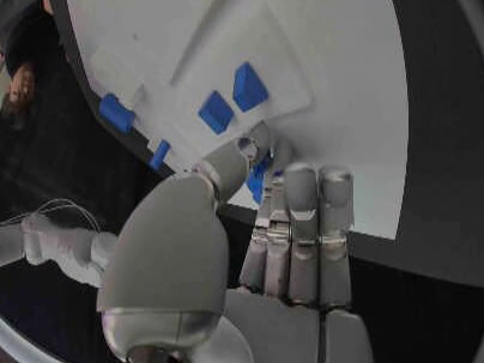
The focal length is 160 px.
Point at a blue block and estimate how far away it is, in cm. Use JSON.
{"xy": [250, 92], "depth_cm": 8.3}
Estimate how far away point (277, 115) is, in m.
0.101
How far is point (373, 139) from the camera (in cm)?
7.9
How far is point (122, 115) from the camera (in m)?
0.232
